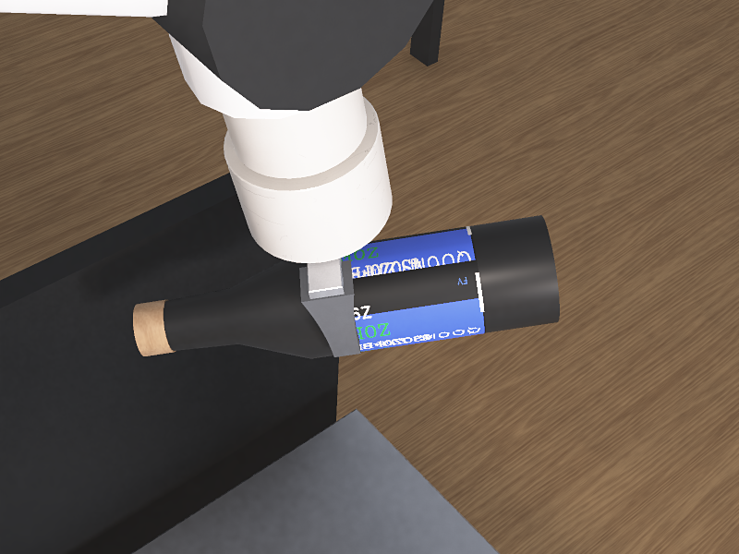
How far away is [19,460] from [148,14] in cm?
41.2

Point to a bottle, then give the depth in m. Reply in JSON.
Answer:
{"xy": [387, 295], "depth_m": 0.551}

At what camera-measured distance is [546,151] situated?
2.114 metres

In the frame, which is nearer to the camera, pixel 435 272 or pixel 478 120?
pixel 435 272

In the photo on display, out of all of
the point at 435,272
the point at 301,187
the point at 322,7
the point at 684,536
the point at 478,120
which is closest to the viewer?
the point at 322,7

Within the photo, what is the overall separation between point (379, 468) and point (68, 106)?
1539 mm

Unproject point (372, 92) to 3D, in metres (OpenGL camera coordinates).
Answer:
(0.007, 0.393, -2.223)

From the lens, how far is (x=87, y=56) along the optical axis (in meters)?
2.262

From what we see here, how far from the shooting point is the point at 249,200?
18.92 inches

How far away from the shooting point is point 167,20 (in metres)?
0.368

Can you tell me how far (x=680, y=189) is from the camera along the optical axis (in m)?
2.053

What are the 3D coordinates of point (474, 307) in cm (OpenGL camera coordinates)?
(5.6, -1.6, -55.2)

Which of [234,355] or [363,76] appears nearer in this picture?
[363,76]

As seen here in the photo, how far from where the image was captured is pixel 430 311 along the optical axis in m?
0.552

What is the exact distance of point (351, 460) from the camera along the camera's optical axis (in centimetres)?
83.0

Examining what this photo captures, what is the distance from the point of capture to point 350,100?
1.475 ft

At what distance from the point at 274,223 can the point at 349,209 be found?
0.117 feet

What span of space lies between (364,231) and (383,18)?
0.129 metres
